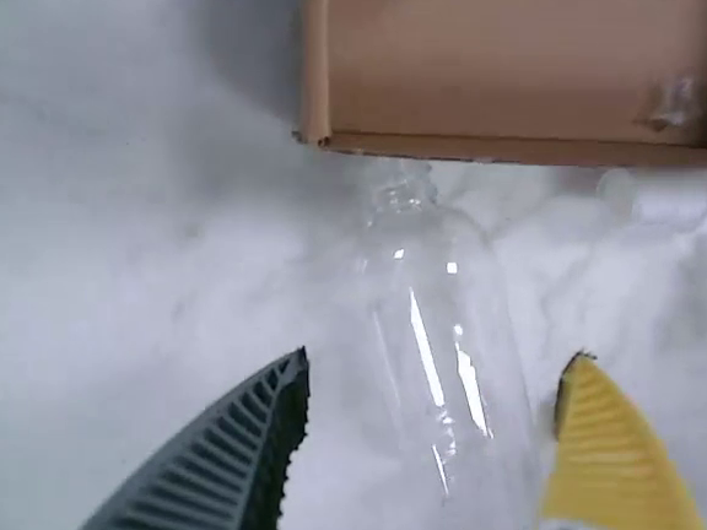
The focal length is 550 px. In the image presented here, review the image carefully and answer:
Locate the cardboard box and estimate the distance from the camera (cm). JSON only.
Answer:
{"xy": [514, 68], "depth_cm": 16.6}

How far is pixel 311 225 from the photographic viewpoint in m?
0.172

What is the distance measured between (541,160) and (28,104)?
0.465 feet

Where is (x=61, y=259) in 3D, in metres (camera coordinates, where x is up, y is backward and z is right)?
(0.002, -0.169, -0.089)

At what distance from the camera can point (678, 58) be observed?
16.9 centimetres

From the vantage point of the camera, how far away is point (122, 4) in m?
0.153

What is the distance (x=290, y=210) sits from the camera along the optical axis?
6.72 inches

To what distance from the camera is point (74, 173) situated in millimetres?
163

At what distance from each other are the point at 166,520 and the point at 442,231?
0.397ft

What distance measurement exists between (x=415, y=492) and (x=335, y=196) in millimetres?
111

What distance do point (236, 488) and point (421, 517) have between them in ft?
0.450

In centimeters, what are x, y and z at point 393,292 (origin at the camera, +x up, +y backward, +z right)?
(-0.9, -18.0, 1.3)

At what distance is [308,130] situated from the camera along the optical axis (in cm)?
11.4

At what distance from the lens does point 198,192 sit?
167 millimetres

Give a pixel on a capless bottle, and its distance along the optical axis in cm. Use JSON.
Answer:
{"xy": [441, 337], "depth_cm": 18.5}

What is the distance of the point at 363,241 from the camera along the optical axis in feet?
0.573

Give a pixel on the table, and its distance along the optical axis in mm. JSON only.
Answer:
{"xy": [98, 214], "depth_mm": 167}
